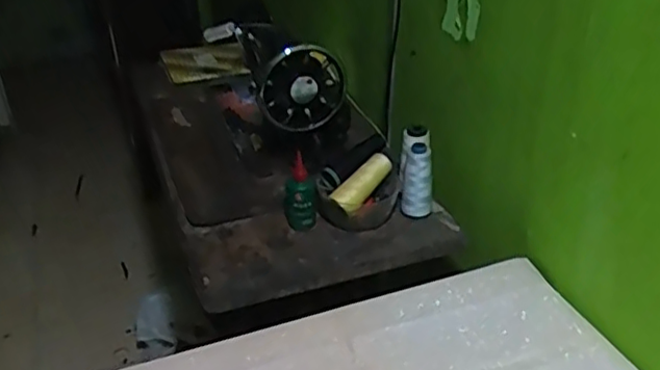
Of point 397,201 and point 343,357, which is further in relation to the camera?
point 397,201

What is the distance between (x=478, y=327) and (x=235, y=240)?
0.382 metres

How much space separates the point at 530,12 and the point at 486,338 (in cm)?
40.7

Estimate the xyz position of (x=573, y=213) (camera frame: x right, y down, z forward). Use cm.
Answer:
(30.0, 3.5, 83.3)

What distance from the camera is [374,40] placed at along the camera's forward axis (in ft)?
4.774

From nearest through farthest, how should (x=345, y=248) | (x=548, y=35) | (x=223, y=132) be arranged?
(x=548, y=35) < (x=345, y=248) < (x=223, y=132)

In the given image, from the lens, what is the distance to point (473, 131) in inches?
41.55

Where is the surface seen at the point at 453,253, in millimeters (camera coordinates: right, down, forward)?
(178, 99, 975)

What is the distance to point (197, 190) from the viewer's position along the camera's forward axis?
1.336 m

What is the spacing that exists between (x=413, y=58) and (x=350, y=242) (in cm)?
39.2

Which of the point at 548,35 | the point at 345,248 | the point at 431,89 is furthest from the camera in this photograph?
the point at 431,89

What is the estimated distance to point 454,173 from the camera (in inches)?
44.09

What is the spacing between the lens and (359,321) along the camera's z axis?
32.18 inches

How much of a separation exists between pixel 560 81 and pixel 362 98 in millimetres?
719

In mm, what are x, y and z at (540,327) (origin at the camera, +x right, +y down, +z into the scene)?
(253, 172, 810)

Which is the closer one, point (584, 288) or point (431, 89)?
point (584, 288)

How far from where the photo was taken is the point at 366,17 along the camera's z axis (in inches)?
56.87

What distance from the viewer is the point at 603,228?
77.6 cm

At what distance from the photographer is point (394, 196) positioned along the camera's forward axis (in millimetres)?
1024

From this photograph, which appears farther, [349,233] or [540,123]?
[349,233]

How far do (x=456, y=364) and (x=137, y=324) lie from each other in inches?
49.34

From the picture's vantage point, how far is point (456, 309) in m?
0.837

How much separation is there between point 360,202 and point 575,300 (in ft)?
1.078
